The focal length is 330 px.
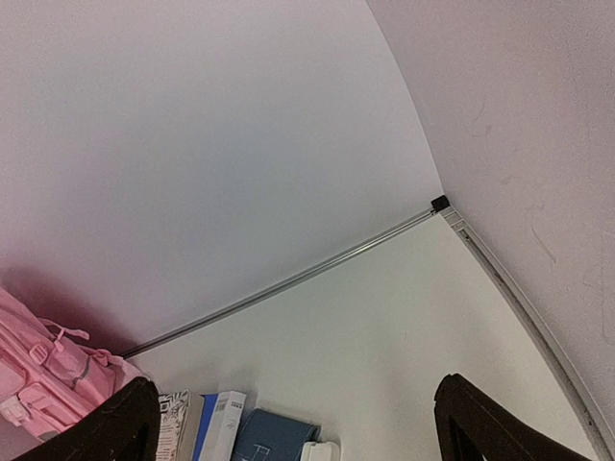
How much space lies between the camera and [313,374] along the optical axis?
43.2cm

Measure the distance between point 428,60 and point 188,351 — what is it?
642mm

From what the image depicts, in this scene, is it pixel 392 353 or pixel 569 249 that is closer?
pixel 569 249

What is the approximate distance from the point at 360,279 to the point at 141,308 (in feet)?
1.612

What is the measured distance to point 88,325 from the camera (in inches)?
27.90

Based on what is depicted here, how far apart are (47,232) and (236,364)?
1.588 feet

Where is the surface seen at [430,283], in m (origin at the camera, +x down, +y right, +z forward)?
(0.075, 0.186, 0.447)

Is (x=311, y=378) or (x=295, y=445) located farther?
(x=311, y=378)

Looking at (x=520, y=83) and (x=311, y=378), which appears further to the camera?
(x=311, y=378)

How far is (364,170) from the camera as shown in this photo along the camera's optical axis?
0.538m

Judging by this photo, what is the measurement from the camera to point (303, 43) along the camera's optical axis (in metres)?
0.424

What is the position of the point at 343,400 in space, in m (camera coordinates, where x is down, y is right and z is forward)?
(0.214, 0.054, 0.378)

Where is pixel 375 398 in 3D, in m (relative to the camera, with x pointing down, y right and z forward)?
(0.202, 0.090, 0.360)

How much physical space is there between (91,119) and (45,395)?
0.538 meters

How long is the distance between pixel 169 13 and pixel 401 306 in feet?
1.769

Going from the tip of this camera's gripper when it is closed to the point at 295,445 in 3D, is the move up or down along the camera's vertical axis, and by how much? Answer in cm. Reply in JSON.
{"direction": "down", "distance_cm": 20.4}

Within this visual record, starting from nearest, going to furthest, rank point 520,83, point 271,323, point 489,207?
point 520,83
point 489,207
point 271,323

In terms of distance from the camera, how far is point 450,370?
336 mm

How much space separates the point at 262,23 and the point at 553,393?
58.2 cm

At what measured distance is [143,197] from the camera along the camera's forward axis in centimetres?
53.6

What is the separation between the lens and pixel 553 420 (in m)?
0.223

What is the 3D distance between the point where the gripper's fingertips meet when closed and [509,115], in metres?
0.268

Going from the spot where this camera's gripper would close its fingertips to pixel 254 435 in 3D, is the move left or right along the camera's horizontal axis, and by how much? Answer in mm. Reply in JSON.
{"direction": "left", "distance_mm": 63}

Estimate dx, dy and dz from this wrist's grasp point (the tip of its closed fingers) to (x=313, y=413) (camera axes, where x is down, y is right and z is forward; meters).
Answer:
(0.184, 0.015, 0.289)

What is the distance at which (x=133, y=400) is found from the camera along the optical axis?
8.2 cm

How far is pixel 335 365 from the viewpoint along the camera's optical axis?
42.6 cm

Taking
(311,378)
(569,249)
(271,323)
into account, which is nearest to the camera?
(569,249)
